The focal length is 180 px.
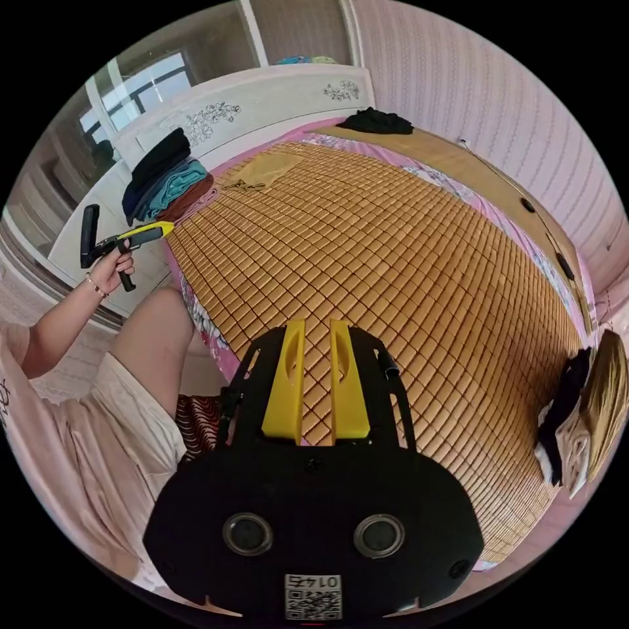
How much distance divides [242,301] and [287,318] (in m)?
0.100

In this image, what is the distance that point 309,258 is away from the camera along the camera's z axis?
35.1cm

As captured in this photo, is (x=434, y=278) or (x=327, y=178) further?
(x=327, y=178)

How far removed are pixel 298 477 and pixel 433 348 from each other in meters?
0.300

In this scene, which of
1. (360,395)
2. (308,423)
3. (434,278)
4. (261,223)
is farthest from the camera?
(261,223)

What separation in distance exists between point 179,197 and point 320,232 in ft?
1.681

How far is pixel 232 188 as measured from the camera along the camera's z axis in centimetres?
51.2

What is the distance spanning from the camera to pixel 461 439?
20.6 cm

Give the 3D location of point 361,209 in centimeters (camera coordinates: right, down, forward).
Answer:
(11.0, -27.3, 39.5)

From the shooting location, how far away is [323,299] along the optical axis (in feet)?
1.032

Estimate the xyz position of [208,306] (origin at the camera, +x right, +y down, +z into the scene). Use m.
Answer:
(-0.219, -0.031, 0.337)

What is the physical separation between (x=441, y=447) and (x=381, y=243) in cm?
39.5

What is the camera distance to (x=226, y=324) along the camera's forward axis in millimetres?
317

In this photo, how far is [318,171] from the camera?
0.487 m

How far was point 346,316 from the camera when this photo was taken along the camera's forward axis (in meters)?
0.300

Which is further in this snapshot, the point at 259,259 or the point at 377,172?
the point at 377,172

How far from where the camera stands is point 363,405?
66 mm

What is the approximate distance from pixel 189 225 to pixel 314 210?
42.0 cm

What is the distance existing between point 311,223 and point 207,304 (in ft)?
0.957

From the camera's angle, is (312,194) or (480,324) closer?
(480,324)

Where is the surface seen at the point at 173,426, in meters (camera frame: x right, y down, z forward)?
(-0.248, 0.183, 0.231)

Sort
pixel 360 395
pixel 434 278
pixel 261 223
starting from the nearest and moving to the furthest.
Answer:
pixel 360 395 < pixel 434 278 < pixel 261 223

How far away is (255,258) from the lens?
14.43 inches
